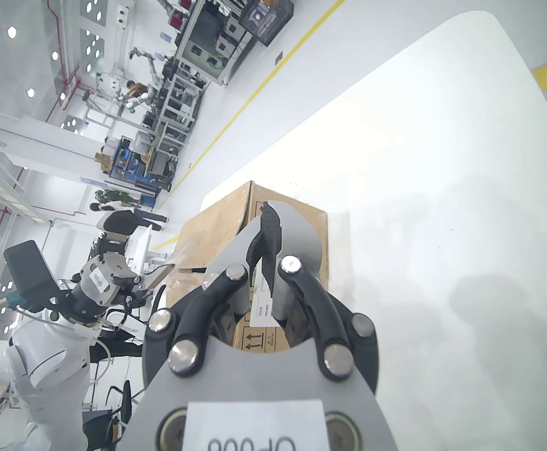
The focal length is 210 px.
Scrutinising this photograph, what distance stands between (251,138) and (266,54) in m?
1.188

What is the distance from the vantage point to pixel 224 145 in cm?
272.8

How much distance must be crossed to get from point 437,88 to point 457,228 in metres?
0.192

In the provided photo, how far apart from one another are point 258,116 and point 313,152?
195.8cm

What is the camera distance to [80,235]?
5.447 meters

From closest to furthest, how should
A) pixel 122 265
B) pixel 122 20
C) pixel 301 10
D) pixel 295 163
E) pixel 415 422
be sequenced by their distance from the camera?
pixel 415 422, pixel 122 265, pixel 295 163, pixel 301 10, pixel 122 20

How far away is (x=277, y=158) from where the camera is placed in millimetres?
540

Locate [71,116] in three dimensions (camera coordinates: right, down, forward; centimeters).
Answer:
(-513.8, -269.4, 512.3)

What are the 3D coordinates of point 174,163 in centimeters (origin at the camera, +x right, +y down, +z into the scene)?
(-231.3, -136.4, 517.4)

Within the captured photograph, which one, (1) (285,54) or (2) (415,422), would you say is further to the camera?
(1) (285,54)

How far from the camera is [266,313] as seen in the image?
246mm

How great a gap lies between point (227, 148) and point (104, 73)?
199.12 inches

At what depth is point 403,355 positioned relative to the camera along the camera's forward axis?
8.68 inches

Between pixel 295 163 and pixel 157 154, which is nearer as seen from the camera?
pixel 295 163

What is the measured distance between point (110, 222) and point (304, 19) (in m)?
2.571

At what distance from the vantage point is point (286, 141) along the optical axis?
0.522 meters

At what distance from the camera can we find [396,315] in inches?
9.41

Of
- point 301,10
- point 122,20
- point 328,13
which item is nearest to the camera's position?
point 328,13

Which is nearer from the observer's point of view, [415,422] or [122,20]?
[415,422]

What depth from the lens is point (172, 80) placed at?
4.216 meters

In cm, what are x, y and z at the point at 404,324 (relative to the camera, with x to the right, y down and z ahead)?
(16.4, 12.5, 22.9)

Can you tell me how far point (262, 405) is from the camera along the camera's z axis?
0.047 m

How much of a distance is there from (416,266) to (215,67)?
392.8 cm
